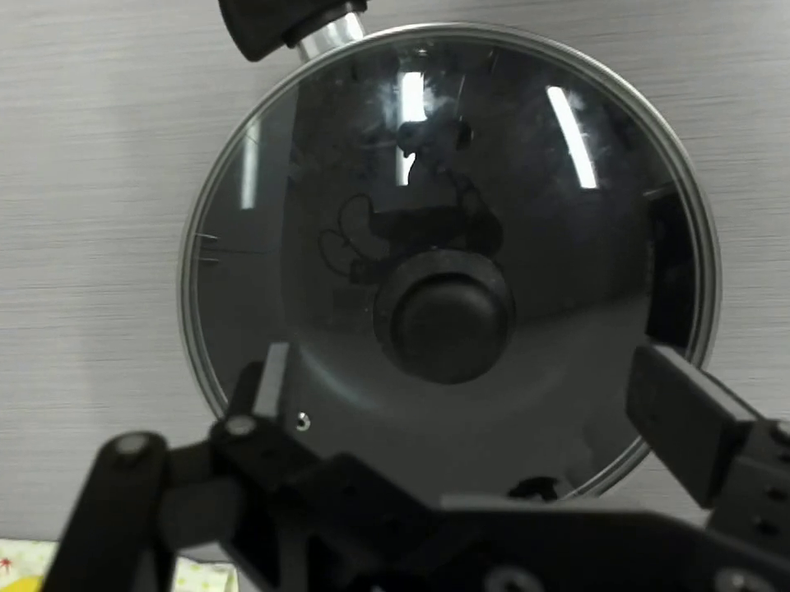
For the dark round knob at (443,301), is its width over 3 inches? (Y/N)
N.
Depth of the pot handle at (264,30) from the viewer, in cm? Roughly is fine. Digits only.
27
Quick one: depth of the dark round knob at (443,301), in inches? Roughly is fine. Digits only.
9
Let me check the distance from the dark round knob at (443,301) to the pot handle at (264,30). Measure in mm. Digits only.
147
